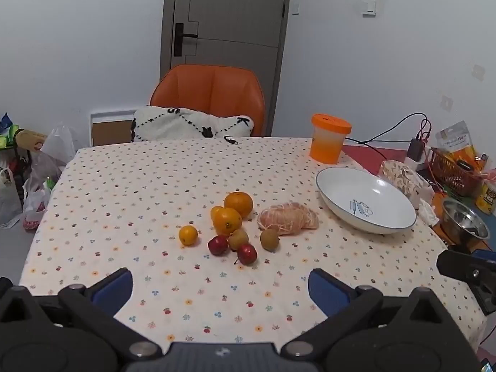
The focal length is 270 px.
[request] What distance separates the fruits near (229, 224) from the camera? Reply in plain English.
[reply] Roughly 35.0 centimetres from the viewpoint.
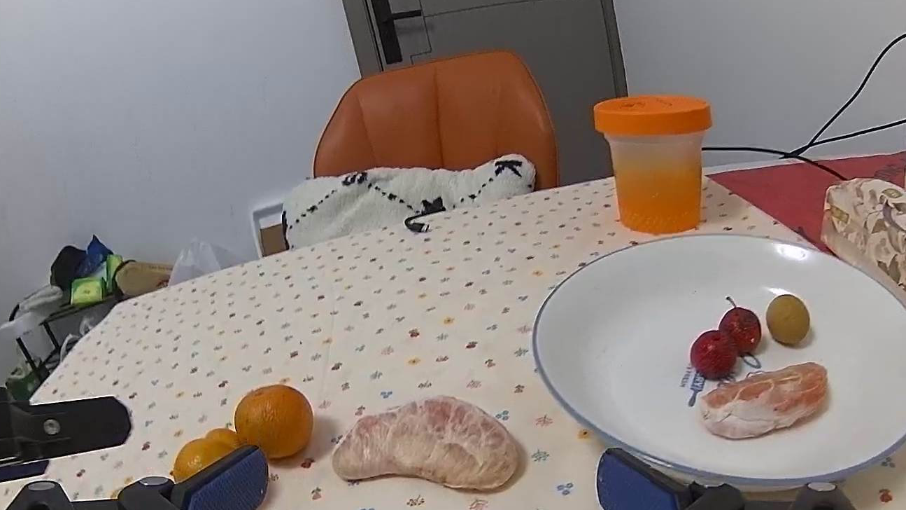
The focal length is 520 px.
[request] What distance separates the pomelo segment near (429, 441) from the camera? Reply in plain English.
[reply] Roughly 23.8 centimetres from the viewpoint.
